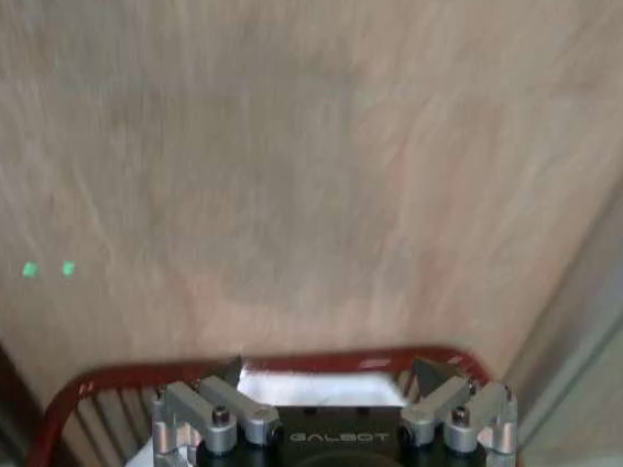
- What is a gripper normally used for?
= Grasping and holding objects
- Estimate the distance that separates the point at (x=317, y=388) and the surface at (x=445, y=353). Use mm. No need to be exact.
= 136
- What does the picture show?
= A robot gripper is in front of a reddish-brown curved frame with slats and something white inside it, with a blurry beige-brown surface beyond and two small green marks on the left.
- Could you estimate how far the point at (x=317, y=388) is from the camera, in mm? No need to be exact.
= 340
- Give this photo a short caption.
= A robot's wrist view over a slatted, red-rimmed object against a mottled tan surface.
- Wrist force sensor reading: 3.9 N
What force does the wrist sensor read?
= 3.9 N
